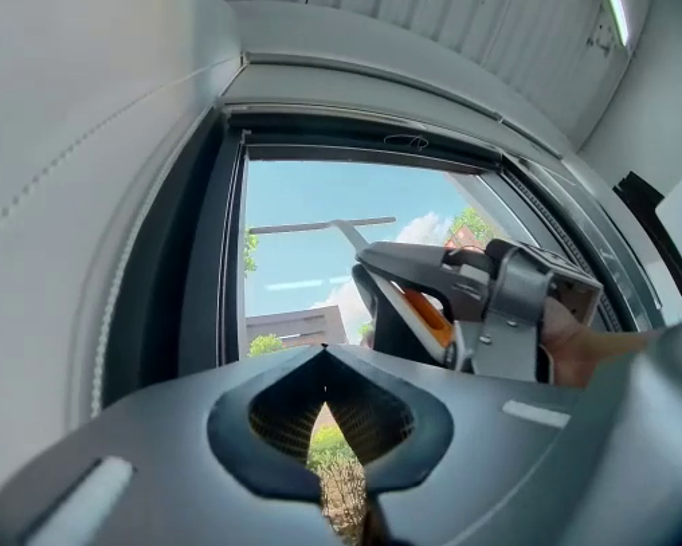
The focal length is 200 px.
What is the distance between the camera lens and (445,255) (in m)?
0.145

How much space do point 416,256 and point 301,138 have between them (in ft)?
1.025

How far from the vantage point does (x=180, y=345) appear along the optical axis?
0.114 meters

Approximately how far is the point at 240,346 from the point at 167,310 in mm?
65

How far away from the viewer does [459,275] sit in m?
0.134

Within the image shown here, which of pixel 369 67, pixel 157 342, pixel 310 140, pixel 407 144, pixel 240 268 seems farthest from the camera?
pixel 369 67

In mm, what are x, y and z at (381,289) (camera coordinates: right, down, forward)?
(33, 13, 164)

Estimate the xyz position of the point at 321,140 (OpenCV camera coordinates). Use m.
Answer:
(-0.034, -0.247, 0.329)

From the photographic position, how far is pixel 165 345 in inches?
4.51

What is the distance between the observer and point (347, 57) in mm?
653

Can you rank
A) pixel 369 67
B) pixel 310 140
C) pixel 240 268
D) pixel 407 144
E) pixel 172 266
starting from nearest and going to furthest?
pixel 172 266 < pixel 240 268 < pixel 310 140 < pixel 407 144 < pixel 369 67

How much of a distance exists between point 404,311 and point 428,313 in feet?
0.057

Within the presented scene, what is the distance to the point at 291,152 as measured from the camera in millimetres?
339

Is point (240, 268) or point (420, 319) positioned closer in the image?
point (420, 319)

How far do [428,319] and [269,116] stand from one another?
398 mm

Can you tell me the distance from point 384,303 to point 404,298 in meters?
0.017

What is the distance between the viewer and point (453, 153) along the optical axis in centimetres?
44.7

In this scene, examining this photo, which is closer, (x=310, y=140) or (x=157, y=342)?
(x=157, y=342)

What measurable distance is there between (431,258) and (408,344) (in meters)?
0.064

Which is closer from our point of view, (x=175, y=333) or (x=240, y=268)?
(x=175, y=333)

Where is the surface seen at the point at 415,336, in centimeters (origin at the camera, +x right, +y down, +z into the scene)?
(5.3, 4.5, 14.1)

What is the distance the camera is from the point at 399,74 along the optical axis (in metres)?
0.758

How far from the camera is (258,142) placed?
0.293 meters
